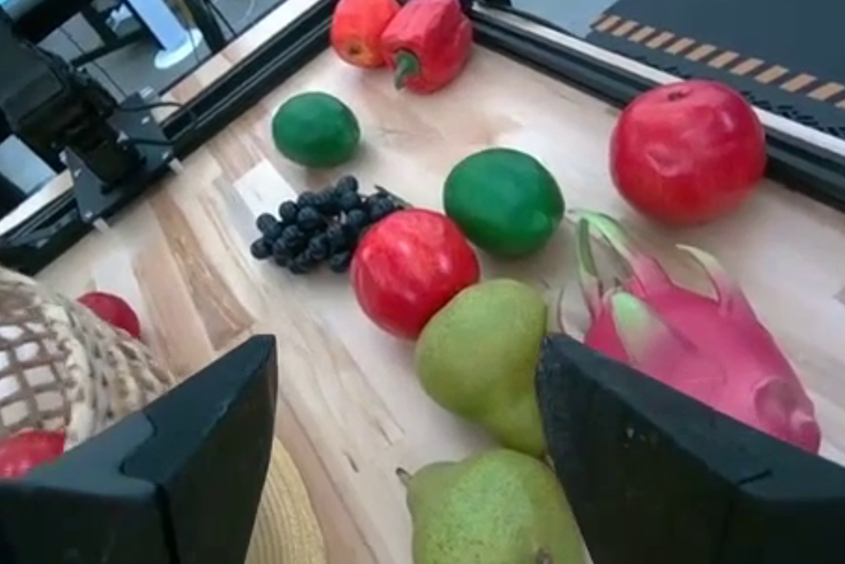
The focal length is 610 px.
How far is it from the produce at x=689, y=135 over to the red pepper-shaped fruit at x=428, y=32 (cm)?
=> ~26.7 cm
